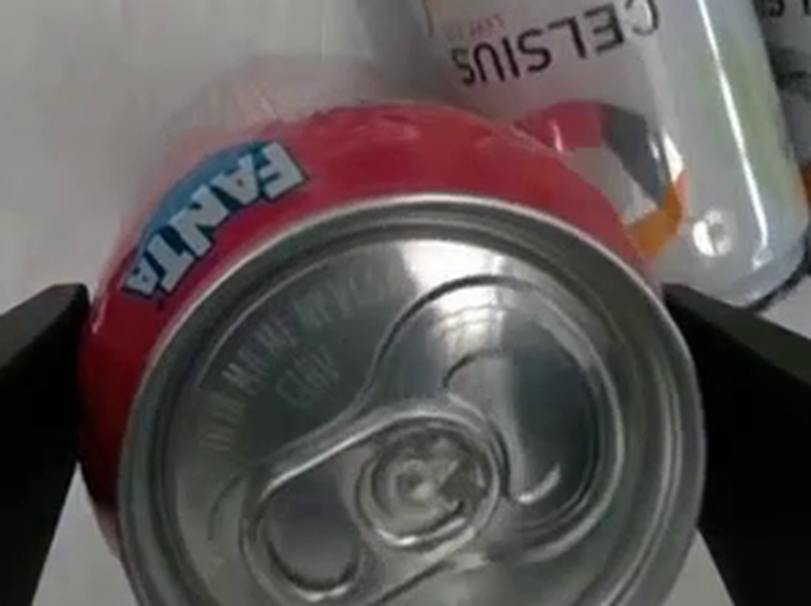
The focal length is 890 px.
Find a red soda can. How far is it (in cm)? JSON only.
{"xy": [394, 410], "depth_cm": 8.0}
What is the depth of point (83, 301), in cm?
9.9
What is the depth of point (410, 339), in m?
0.080
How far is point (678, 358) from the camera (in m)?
0.082
